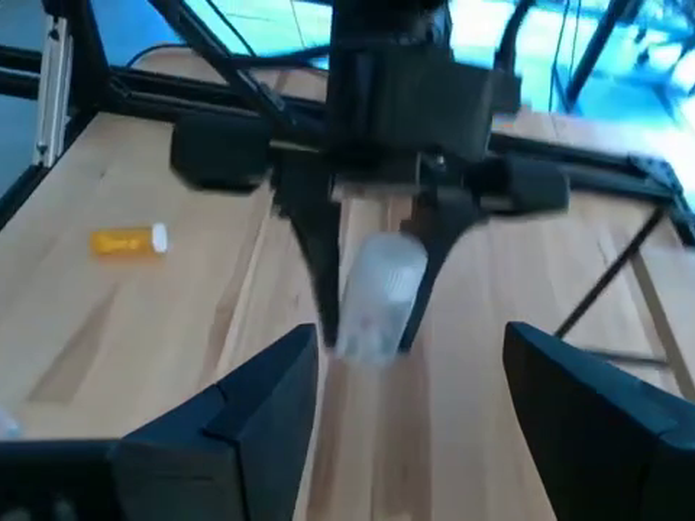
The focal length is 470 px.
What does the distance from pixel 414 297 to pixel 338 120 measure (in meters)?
0.090

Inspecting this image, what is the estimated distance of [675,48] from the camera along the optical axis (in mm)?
2951

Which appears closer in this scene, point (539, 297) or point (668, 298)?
point (668, 298)

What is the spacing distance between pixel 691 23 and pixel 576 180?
3187mm

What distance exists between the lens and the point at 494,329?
1.420ft

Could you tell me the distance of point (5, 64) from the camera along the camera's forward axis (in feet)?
1.911

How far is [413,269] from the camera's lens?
21.4cm

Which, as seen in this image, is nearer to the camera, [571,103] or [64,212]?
[64,212]

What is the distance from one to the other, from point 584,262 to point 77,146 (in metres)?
0.569

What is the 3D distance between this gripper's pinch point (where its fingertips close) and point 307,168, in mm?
108

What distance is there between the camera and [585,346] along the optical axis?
0.430 m

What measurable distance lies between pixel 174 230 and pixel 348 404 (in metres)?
0.240

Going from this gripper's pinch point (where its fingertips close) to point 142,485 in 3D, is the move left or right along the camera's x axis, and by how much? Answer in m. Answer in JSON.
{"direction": "left", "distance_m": 0.034}

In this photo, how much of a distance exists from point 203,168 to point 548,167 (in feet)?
0.548

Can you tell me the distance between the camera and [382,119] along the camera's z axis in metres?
0.166

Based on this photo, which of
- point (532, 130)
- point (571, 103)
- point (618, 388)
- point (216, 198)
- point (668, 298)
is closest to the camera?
point (618, 388)

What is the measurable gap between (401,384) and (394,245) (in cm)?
20.4

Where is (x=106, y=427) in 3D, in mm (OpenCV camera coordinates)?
(-171, 119, 341)

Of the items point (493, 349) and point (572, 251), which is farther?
point (572, 251)

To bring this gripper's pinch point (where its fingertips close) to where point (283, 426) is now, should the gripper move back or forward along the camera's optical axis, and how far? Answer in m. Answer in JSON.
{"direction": "back", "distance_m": 0.032}

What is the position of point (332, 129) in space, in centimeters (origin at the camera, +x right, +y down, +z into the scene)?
(-0.6, -5.3, 19.2)

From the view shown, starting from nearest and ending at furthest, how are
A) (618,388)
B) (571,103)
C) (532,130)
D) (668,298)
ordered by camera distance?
(618,388) → (668,298) → (532,130) → (571,103)

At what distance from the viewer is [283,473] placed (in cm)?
7.7

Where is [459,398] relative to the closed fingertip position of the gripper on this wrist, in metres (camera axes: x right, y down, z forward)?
(0.076, 0.096, 0.275)

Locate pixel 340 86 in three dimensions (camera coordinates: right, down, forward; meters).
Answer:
(-0.002, -0.069, 0.185)

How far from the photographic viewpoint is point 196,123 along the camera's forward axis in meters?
0.182

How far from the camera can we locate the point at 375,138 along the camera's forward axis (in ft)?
0.560
